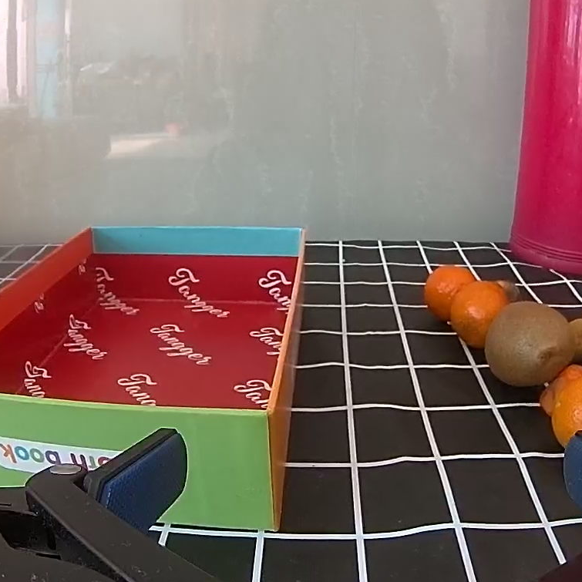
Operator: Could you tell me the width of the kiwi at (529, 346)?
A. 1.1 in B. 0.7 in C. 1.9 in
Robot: C
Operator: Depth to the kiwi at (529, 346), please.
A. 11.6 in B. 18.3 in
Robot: A
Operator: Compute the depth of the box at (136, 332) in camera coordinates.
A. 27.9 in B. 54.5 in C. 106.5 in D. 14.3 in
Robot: D
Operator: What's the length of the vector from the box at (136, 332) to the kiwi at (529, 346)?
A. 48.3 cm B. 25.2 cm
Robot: B
